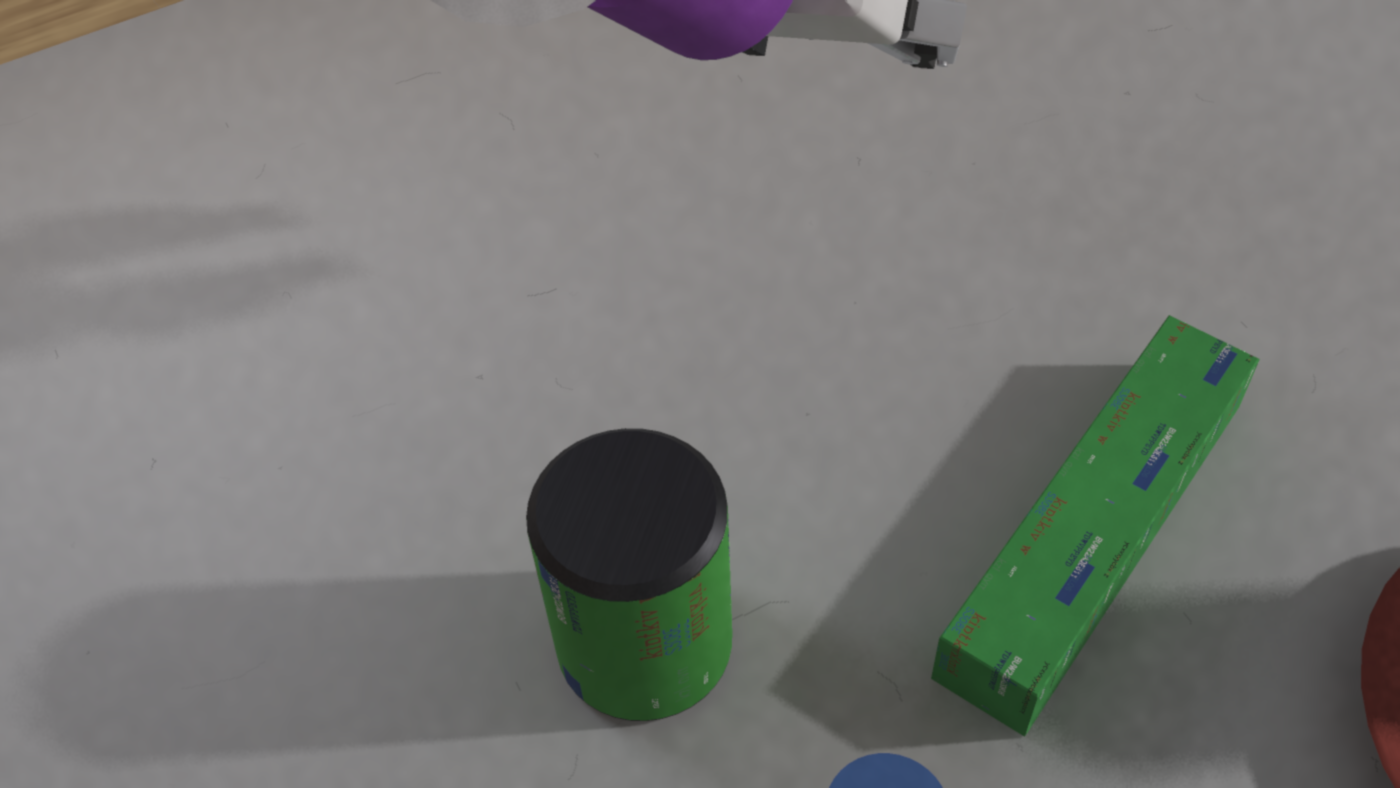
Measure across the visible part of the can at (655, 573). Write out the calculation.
True span ≈ 7.1 cm
Opposite edges: (538, 577), (729, 571)
Span in pixels = √((729 − 538)² + (577 − 571)²) = 191 px
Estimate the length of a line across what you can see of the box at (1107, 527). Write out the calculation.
True span ≈ 4.7 cm
Opposite edges: (1046, 487), (1144, 551)
Span in pixels = √((1144 − 1046)² + (551 − 487)²) = 117 px
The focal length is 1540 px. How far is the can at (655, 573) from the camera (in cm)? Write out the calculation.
Depth = focal length × true span / span in pixels = 1540 × 7.1 / 191 = 57.2 cm
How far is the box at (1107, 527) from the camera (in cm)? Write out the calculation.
Depth = focal length × true span / span in pixels = 1540 × 4.7 / 117 = 61.9 cm
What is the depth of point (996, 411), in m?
0.716
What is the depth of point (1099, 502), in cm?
64.0
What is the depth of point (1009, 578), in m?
0.621
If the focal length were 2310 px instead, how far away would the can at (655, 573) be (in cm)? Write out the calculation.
Depth = focal length × true span / span in pixels = 2310 × 7.1 / 191 = 85.9 cm
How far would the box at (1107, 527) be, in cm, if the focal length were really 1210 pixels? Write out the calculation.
Depth = focal length × true span / span in pixels = 1210 × 4.7 / 117 = 48.6 cm
